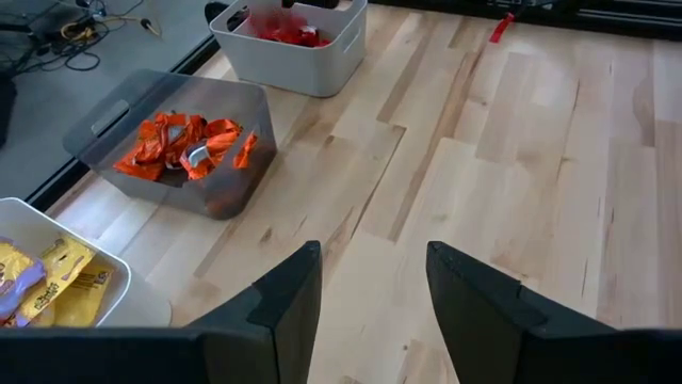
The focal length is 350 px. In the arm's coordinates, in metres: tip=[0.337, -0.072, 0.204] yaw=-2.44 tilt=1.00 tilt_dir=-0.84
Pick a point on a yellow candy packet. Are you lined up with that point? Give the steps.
Yellow candy packet: at (77, 304)
Where the gripper would land if it went straight down: (370, 376)
Error right in the image: about -0.273 m
Error up in the image: about 0.062 m
Image right, in the arm's axes = (cos(yaw), sin(yaw)) = (cos(-2.44), sin(-2.44)) = (-0.764, -0.645)
Image up, in the arm's axes = (-sin(yaw), cos(yaw)) = (0.645, -0.764)
Move = error right * image right + error up * image up = -0.273 * (-0.764, -0.645) + 0.062 * (0.645, -0.764) = (0.249, 0.129) m
Target = tip + move = (0.337, -0.072) + (0.249, 0.129) = (0.586, 0.057) m
Distance to move = sqrt(0.249^2 + 0.129^2) = 0.280 m
Lined up (within 0.02 m)? 0.280 >= 0.02, so no
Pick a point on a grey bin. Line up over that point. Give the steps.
Grey bin: at (152, 92)
Where the gripper would land if it went straight down: (370, 376)
Error right in the image: about -0.263 m
Error up in the image: about 0.321 m
Image right, in the arm's axes = (cos(yaw), sin(yaw)) = (cos(-2.44), sin(-2.44)) = (-0.764, -0.645)
Image up, in the arm's axes = (-sin(yaw), cos(yaw)) = (0.645, -0.764)
Move = error right * image right + error up * image up = -0.263 * (-0.764, -0.645) + 0.321 * (0.645, -0.764) = (0.408, -0.076) m
Target = tip + move = (0.337, -0.072) + (0.408, -0.076) = (0.745, -0.148) m
Distance to move = sqrt(0.408^2 + (-0.076)^2) = 0.415 m
Lined up before the move (within 0.02 m)? 0.415 >= 0.02, so no
